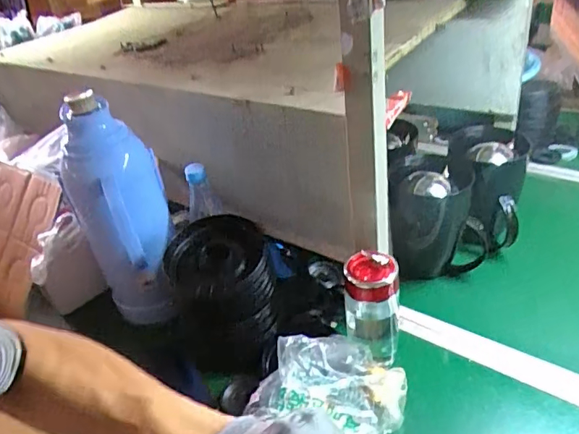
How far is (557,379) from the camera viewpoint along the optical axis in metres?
0.680

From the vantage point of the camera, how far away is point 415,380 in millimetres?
668

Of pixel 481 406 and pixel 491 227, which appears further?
pixel 491 227

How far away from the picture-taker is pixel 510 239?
0.842m

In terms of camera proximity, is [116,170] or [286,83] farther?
[286,83]

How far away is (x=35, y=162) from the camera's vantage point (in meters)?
0.902

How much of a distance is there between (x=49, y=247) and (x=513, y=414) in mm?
700

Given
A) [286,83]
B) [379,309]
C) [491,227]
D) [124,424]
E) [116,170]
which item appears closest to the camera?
[124,424]

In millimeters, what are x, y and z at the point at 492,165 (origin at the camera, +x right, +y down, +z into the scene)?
(348, -89, 848)

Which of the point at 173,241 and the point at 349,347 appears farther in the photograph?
the point at 173,241

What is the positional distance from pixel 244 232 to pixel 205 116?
0.780 feet

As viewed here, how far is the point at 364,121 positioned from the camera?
0.741 metres

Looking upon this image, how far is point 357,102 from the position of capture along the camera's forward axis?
0.694 meters

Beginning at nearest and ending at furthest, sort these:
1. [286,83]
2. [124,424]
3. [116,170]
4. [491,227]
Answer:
[124,424]
[116,170]
[286,83]
[491,227]

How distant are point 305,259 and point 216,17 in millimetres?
589

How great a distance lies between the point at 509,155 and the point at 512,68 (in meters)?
0.321

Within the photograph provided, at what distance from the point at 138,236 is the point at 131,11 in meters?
1.441

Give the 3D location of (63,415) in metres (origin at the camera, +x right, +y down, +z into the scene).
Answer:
(-0.173, 0.152, 0.377)

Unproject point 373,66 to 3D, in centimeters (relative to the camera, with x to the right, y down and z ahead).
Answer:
(9.5, -17.2, 56.3)

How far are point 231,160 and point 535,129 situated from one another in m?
0.771

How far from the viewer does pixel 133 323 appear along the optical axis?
2.716 ft

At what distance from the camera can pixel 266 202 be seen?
1039 millimetres

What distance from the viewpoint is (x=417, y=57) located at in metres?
1.271
